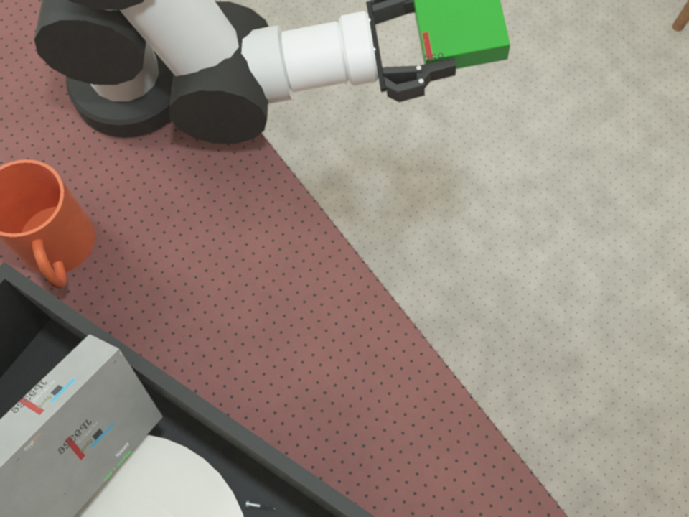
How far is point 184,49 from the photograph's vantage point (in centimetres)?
70.6

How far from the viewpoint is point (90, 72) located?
0.743 m

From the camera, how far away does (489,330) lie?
4.951 ft

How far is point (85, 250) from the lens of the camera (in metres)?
0.775

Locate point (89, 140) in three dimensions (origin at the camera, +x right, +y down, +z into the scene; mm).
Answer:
(-292, -135, 840)

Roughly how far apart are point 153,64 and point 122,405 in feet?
1.291

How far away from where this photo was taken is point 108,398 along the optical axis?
23.63 inches

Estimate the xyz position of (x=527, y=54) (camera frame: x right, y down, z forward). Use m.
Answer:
(0.441, -0.494, 1.772)

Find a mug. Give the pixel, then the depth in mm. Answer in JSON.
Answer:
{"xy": [31, 209], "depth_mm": 789}

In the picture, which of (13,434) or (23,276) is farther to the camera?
(23,276)

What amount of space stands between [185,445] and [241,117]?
1.100ft

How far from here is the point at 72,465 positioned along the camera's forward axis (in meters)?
0.588

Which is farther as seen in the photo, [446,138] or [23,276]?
[446,138]

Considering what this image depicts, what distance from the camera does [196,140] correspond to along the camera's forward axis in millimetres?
843

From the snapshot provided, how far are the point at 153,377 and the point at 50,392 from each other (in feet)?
0.269

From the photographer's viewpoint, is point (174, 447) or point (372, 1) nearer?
point (174, 447)

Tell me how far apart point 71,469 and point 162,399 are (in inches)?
5.83

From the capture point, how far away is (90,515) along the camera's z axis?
24.73 inches
